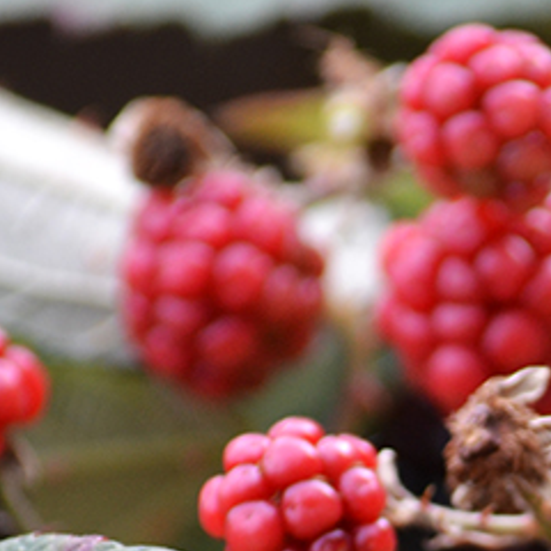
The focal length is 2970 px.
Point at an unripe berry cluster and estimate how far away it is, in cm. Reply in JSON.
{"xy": [219, 283], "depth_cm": 21.2}
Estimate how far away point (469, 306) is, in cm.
20.0
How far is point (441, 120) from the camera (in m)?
0.196
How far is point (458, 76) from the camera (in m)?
0.196
